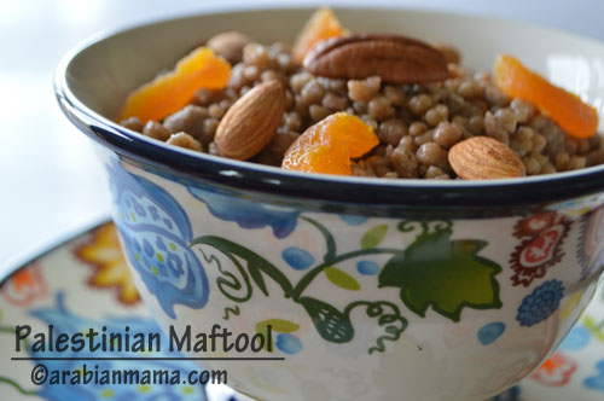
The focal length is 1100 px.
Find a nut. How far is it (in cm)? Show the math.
Position in the image: (377, 59)
Endpoints: (307, 54), (446, 63)
Apparent size = √((446 − 307)² + (63 − 54)²) = 139 px
Physical size ≈ 3.6 cm
Depth = focal length × physical size ÷ apparent size = 1100 × 3.6 ÷ 139 = 28.5 cm
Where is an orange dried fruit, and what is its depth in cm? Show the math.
Position in the image: (176, 86)
Endpoints: (118, 118), (224, 59)
Apparent size = √((224 − 118)² + (118 − 59)²) = 121 px
Physical size ≈ 3.2 cm
Depth = focal length × physical size ÷ apparent size = 1100 × 3.2 ÷ 121 = 29.1 cm
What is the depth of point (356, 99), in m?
0.273
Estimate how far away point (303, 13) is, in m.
0.354
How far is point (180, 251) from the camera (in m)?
0.244
